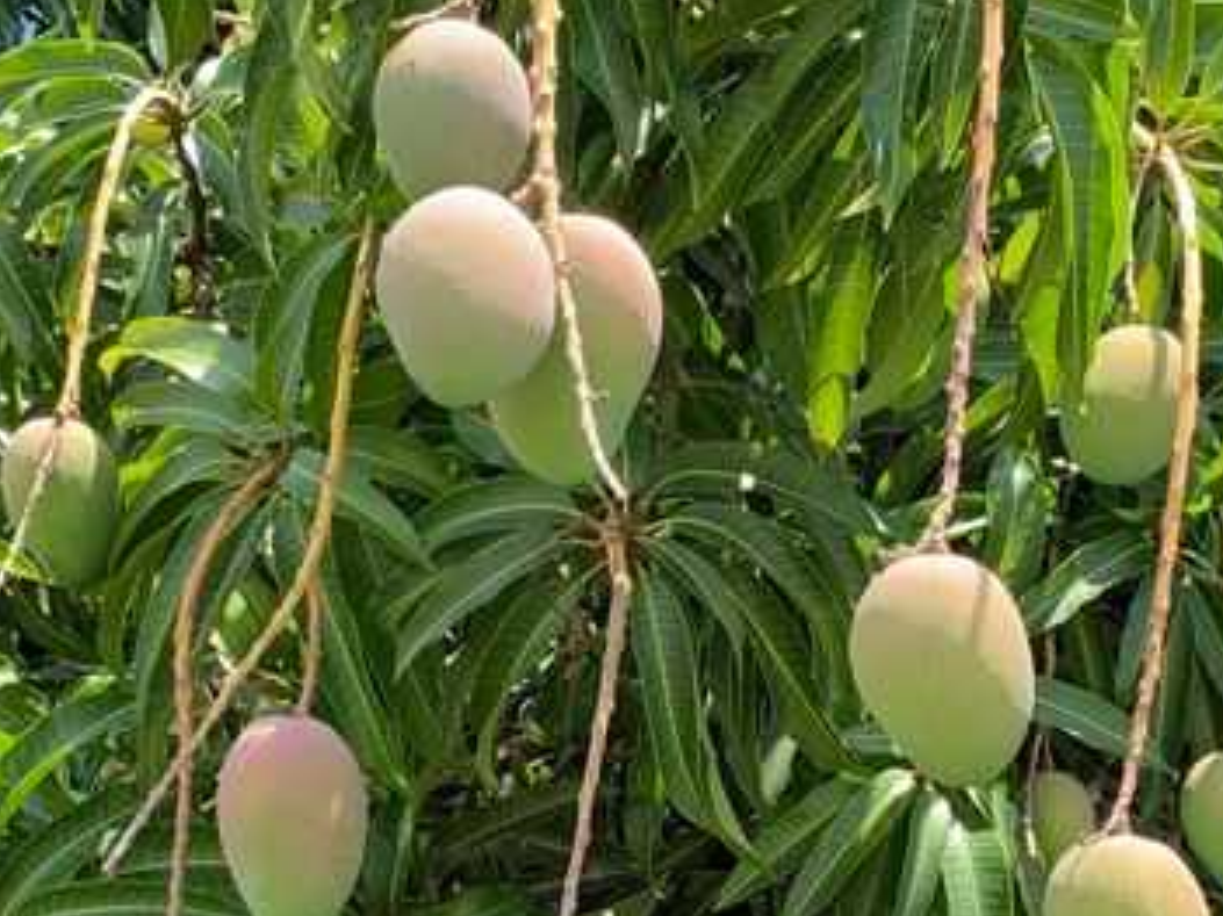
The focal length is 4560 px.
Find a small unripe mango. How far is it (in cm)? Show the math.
Position in the image: (604, 346)
Edges: (548, 478), (621, 224)
Size in the image = sqrt((621 - 548)**2 + (478 - 224)**2) = 264 px
Real size ~ 11.9 cm
Distance = focal length * real size / size in the image = 4560 * 11.9 / 264 = 205.5 cm
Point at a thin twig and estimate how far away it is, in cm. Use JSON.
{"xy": [552, 36], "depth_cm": 193.0}
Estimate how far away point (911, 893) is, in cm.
252.7
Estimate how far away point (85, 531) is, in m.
2.61
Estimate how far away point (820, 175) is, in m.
2.35
